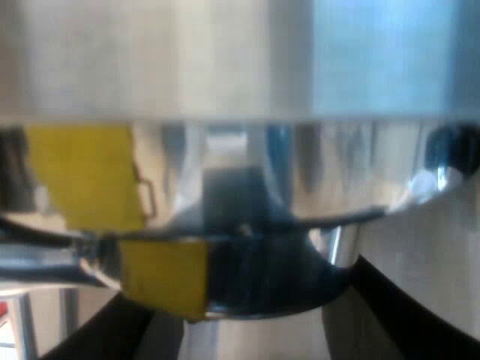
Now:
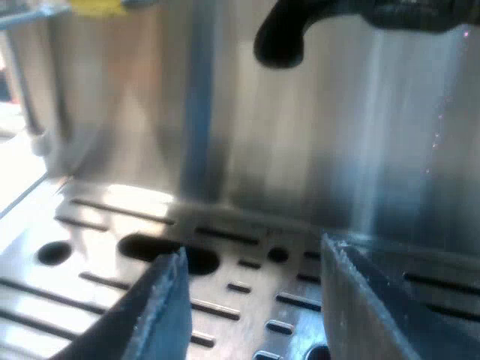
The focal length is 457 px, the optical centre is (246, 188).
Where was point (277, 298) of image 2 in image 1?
out of view
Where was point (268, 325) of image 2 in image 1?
out of view
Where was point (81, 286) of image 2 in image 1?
out of view
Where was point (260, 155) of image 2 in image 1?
out of view
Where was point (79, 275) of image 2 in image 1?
out of view
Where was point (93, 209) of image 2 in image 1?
out of view
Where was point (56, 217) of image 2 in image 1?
out of view
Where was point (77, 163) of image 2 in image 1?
out of view
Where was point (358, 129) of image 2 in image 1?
out of view
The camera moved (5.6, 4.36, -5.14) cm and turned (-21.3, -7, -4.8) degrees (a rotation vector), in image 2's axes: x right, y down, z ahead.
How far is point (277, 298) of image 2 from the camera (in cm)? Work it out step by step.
Same point in image 1: out of view, so can't triangulate
Depth by eye ≈ 21.1 cm
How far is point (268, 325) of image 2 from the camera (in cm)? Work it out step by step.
Same point in image 1: out of view, so can't triangulate
Depth by eye ≈ 20.0 cm
